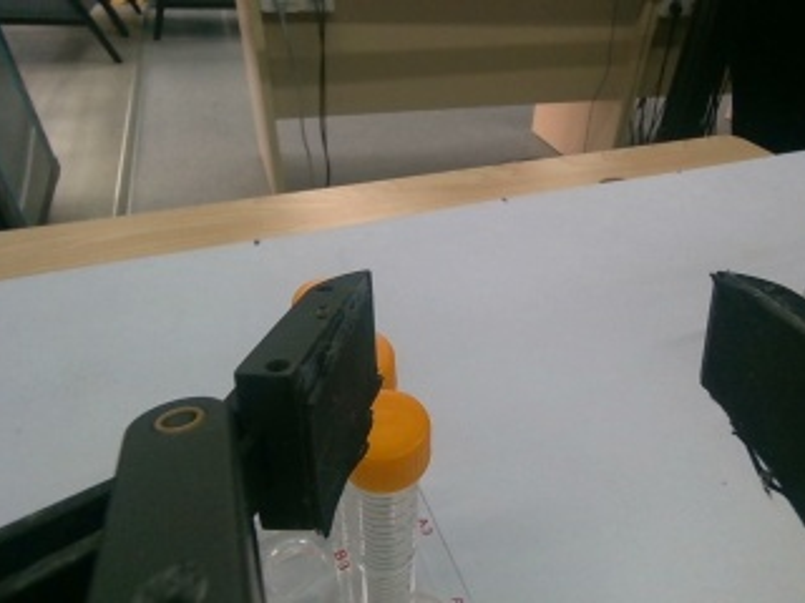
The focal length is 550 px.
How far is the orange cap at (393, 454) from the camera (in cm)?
12.3
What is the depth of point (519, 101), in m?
1.66
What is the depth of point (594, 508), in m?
0.24
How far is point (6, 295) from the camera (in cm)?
31.6
